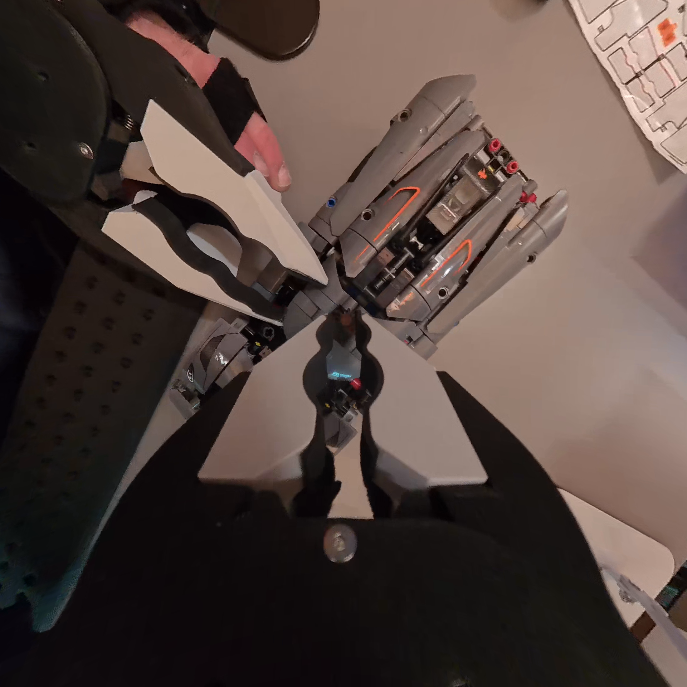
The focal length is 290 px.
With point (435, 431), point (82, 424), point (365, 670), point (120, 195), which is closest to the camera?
point (365, 670)

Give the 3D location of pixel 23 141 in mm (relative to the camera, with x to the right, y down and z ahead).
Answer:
(-133, -84, 119)

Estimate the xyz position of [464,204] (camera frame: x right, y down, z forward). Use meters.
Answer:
(0.067, -0.077, 0.159)

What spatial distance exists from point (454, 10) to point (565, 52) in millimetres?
87

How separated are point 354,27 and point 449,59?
74mm

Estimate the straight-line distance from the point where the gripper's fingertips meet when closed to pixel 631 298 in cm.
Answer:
25.3

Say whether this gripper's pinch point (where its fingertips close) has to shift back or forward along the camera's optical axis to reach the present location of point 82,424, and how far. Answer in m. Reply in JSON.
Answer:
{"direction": "forward", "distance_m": 0.076}

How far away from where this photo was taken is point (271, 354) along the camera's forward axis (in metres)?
0.102

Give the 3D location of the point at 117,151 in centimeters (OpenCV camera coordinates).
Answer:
(-10.2, -8.7, 13.1)

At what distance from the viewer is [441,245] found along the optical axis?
15.8cm

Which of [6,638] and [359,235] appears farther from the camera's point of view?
[6,638]

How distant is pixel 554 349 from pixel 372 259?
187mm

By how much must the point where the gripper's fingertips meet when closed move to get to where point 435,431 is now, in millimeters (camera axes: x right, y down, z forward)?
(23, 38, -78)

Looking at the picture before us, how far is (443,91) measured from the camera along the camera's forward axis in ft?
0.499

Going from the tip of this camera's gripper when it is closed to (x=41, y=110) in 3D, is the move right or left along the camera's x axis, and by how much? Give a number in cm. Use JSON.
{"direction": "left", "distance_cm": 11.8}

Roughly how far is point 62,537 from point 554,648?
35.7 cm

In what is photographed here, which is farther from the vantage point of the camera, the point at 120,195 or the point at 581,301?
the point at 581,301

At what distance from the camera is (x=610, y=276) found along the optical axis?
0.771ft

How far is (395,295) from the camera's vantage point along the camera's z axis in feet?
0.547

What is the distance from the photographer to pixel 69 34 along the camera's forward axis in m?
0.099

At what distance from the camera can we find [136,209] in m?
0.138

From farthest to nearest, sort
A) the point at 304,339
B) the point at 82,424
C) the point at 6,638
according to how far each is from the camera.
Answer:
the point at 6,638
the point at 82,424
the point at 304,339

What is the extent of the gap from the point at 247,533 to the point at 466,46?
0.316 meters

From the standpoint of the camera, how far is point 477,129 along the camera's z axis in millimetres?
160

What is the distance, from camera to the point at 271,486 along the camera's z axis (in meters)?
0.064

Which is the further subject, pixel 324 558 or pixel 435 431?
pixel 435 431

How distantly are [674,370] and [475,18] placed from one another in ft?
1.054
